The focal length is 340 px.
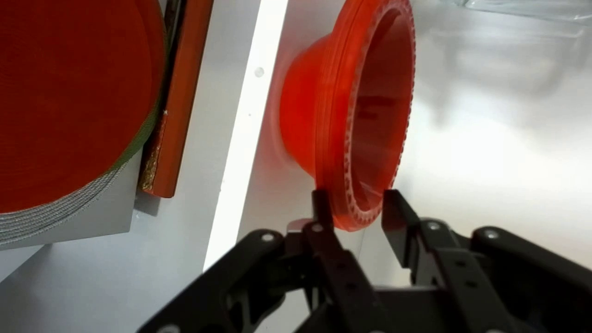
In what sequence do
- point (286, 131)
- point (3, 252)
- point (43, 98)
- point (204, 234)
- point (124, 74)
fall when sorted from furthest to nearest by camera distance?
point (3, 252) > point (204, 234) > point (124, 74) > point (43, 98) > point (286, 131)

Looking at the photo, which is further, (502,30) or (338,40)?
(502,30)

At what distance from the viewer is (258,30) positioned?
0.666 ft

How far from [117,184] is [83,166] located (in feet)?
0.247

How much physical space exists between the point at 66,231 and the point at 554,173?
64.7cm

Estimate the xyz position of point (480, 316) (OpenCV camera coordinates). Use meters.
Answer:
(0.040, 0.033, 0.075)

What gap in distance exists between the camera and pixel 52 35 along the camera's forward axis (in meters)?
0.424

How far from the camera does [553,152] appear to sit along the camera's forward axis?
37.7 centimetres

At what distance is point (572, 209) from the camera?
1.206 feet

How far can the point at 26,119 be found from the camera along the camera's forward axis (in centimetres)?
41.9

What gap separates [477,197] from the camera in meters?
0.406

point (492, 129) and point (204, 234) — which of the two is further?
point (204, 234)

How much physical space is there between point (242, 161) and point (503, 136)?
339 millimetres

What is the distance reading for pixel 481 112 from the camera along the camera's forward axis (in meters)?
0.409

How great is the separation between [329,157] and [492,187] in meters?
0.319

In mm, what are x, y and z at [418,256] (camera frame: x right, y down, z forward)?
(44, 32, 125)

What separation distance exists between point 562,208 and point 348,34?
14.08 inches

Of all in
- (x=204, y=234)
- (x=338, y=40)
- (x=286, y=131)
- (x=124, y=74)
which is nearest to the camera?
(x=338, y=40)

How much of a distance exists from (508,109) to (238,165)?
35.0 centimetres

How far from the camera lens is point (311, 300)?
11.5 centimetres

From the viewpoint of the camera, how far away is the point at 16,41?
15.49 inches

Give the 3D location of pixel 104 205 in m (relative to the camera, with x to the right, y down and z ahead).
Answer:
(-0.313, 0.060, 0.549)

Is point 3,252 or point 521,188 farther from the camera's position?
point 3,252
